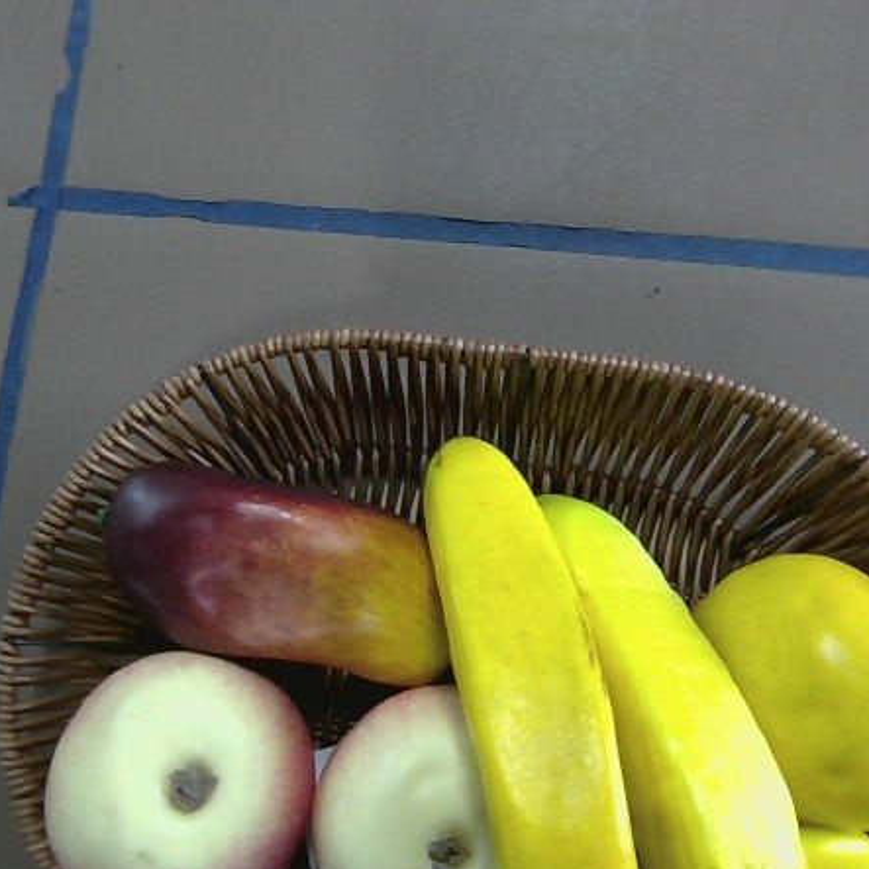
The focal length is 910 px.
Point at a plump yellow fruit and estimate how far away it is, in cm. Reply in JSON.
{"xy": [522, 656], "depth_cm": 23.5}
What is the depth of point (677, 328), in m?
0.330
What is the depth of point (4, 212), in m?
0.371
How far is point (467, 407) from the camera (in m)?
0.308
